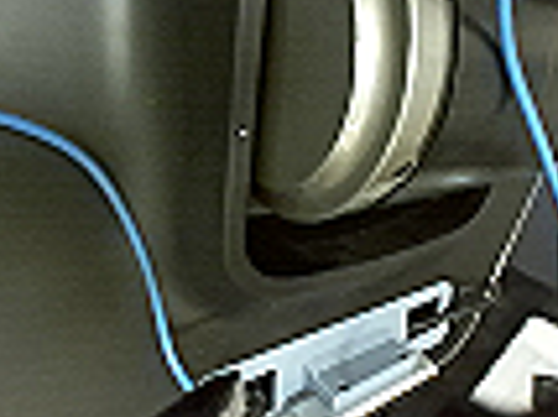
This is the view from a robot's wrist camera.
The nearer to the camera, of the point at x=179, y=96 and the point at x=331, y=101, is the point at x=331, y=101.
The picture puts the point at x=13, y=54 at a depth of 0.155 m.
Between the point at x=544, y=39 and the point at x=325, y=258, the lens is nearest to the point at x=544, y=39.
The depth of the point at x=18, y=75 is 0.158 m.
The camera sees the point at x=226, y=28 at a depth of 0.164 m.
